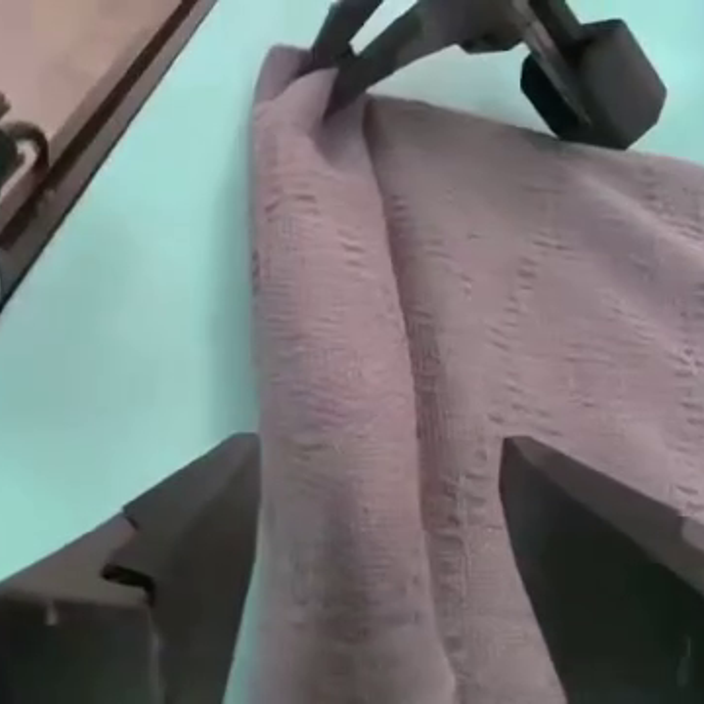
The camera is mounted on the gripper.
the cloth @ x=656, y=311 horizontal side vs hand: right
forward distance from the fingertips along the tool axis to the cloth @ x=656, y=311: 5.4 inches
